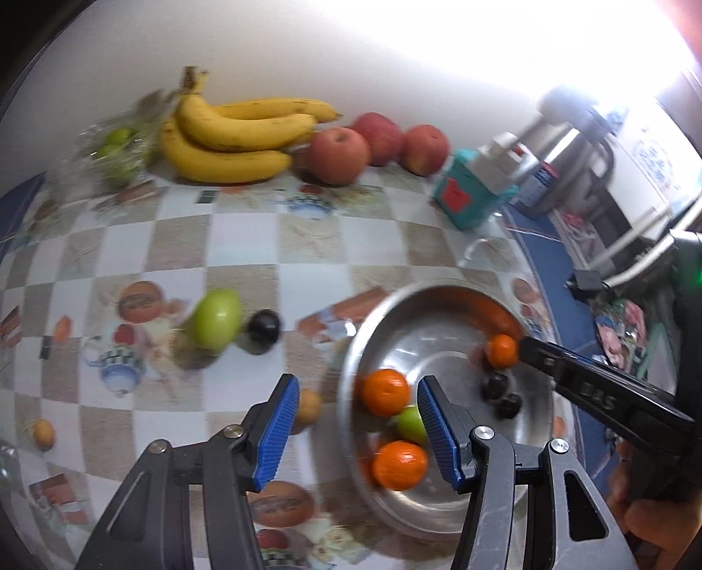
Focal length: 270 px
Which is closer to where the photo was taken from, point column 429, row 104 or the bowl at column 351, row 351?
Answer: the bowl at column 351, row 351
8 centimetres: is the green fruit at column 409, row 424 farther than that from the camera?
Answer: yes
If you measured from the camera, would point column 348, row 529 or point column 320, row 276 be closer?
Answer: point column 348, row 529
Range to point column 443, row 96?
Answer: around 31.7 centimetres
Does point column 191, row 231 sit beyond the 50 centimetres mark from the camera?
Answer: no
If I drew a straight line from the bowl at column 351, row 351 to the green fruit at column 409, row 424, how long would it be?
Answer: around 6.8 centimetres
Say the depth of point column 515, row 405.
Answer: around 22.5 centimetres
